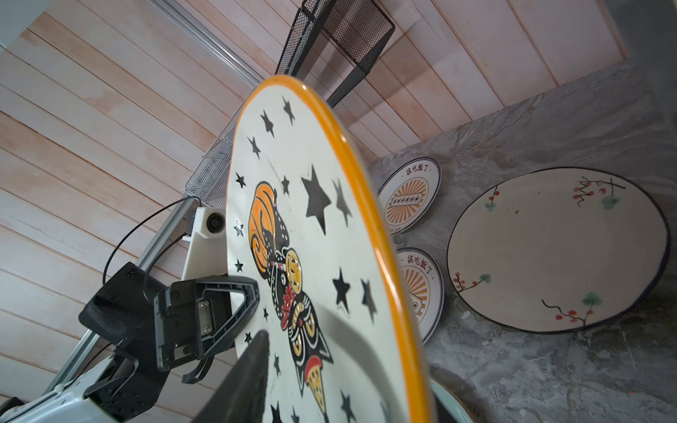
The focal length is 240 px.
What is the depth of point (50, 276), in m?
0.560
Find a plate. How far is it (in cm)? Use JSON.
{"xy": [560, 241], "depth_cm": 26.4}
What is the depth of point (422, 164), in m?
0.545
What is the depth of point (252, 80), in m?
0.740
